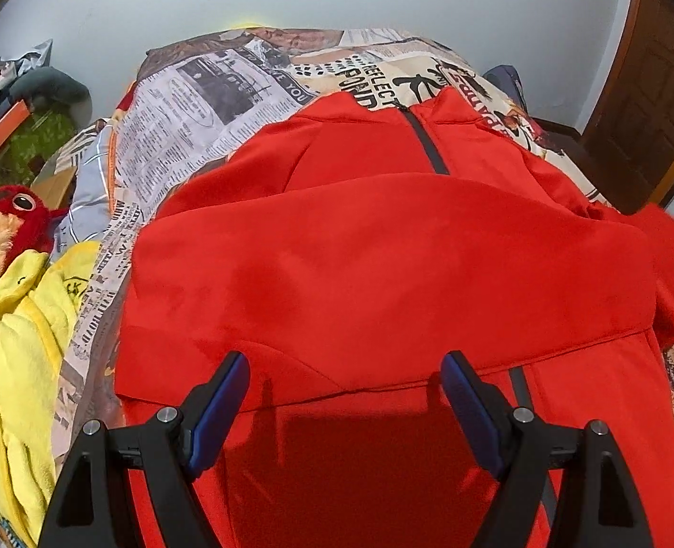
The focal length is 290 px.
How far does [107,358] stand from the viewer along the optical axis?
0.617 feet

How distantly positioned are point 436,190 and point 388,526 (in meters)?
0.215

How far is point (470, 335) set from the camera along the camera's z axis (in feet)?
0.498

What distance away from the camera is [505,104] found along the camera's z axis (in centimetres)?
39.0

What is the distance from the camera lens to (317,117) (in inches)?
10.43

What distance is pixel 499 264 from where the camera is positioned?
172mm

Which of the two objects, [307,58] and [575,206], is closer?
[575,206]

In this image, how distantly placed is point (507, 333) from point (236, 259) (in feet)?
0.639

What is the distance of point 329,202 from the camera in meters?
0.215

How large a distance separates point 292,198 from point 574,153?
6.636ft

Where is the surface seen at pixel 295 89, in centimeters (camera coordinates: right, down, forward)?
(-6.6, -28.5, 38.4)

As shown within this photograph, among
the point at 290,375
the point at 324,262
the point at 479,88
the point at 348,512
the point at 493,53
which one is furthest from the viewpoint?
the point at 493,53

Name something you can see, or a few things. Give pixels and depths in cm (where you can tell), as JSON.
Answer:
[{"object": "large red zip jacket", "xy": [383, 277], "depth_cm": 17.5}, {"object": "door", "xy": [649, 96]}, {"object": "yellow garment", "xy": [26, 334]}, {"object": "newspaper-print cover", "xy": [230, 110], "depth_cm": 34.9}, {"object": "red plush toy", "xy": [2, 248]}]

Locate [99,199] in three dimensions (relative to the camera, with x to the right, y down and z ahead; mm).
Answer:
(-343, -109, 308)

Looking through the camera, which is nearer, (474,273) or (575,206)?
(474,273)

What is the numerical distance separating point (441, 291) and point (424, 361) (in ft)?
0.145

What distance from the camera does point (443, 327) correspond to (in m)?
0.156

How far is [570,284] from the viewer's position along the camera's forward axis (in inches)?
6.50
